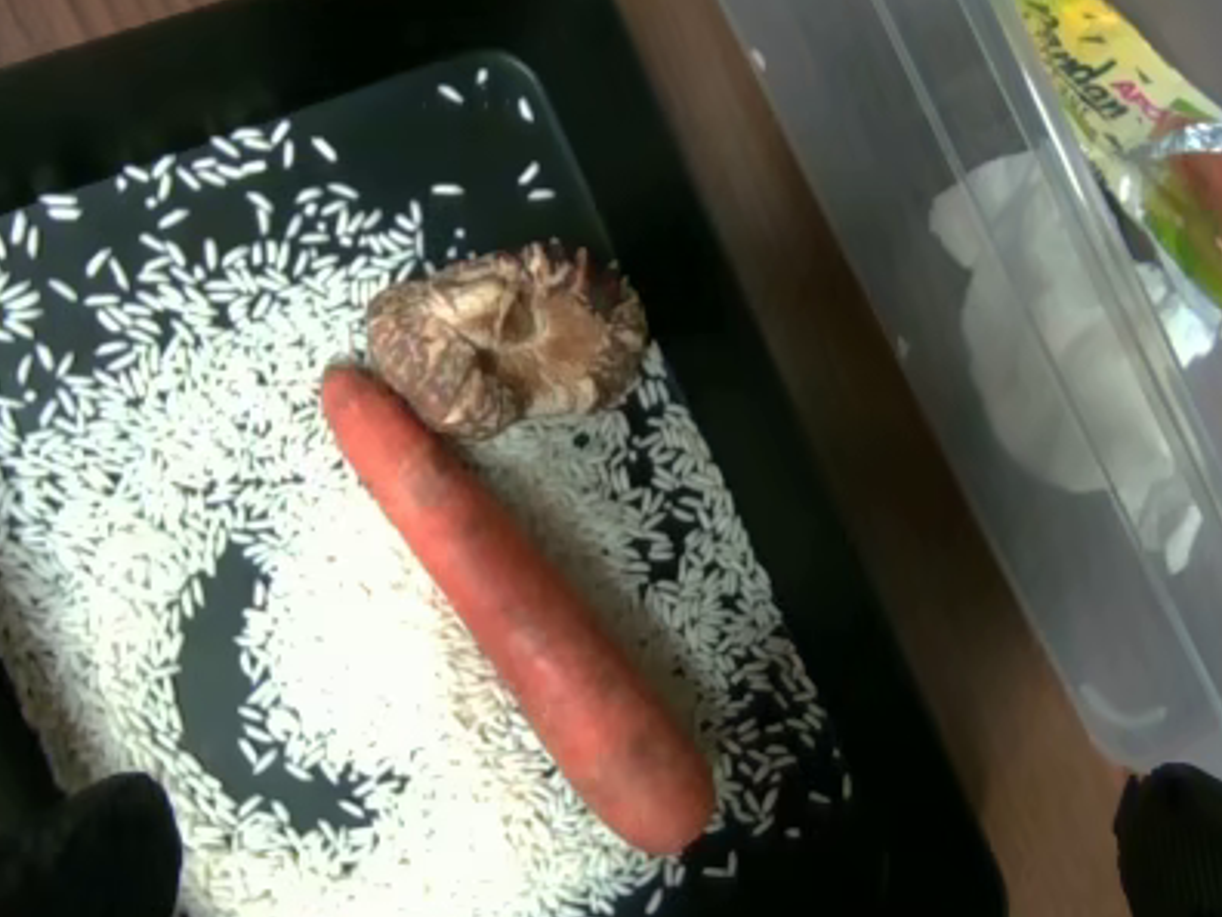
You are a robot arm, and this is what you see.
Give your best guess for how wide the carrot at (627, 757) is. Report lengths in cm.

2.3 cm

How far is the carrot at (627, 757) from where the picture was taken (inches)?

8.8 in

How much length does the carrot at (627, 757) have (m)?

0.135 m

